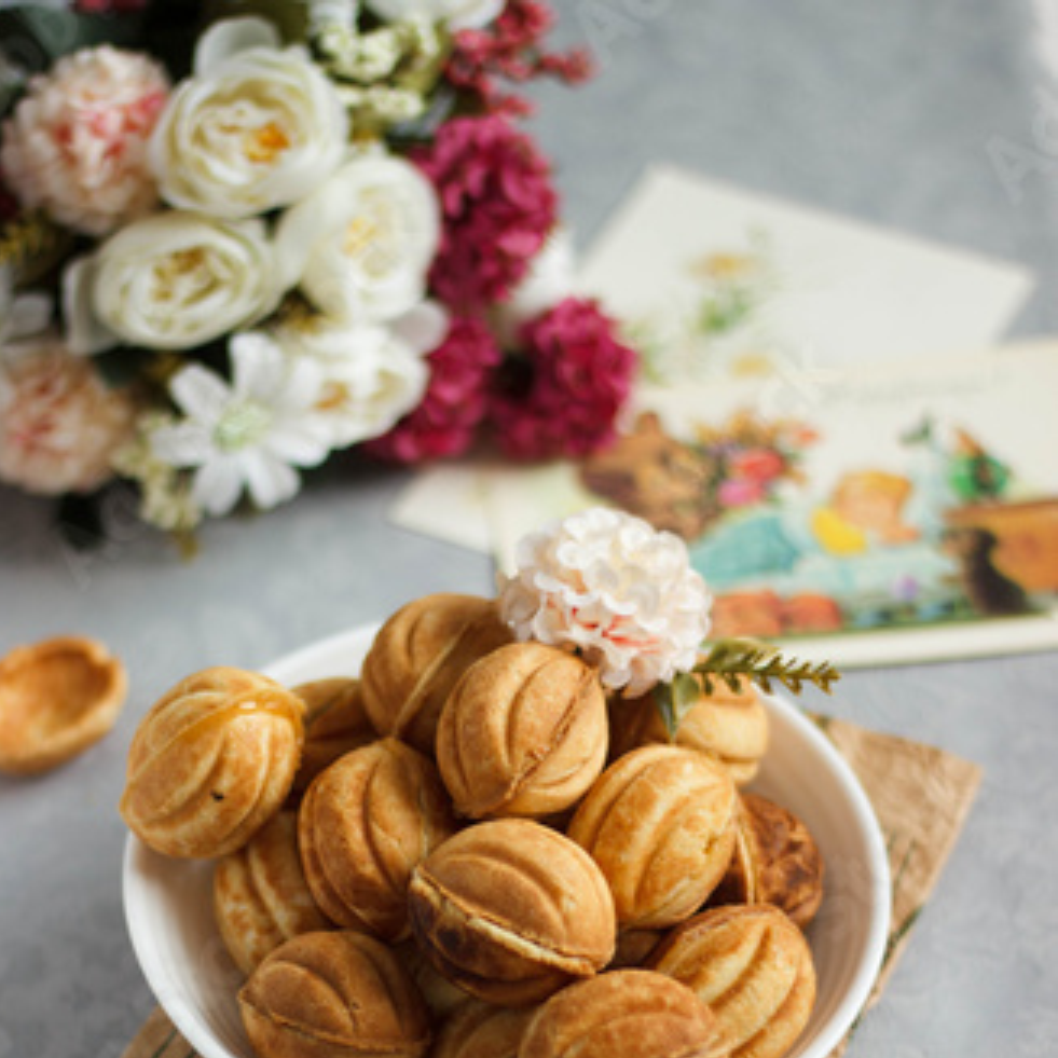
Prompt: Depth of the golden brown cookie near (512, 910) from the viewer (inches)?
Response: That's 16.7 inches.

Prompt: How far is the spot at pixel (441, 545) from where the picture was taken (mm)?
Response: Its depth is about 610 millimeters.

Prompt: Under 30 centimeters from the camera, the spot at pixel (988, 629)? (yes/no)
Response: no

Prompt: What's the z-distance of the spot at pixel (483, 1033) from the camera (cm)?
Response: Its depth is about 44.2 centimeters.

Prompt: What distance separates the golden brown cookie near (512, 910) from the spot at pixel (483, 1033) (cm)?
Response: 3.1 centimeters or so.

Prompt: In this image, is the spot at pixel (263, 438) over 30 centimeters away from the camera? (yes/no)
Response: yes

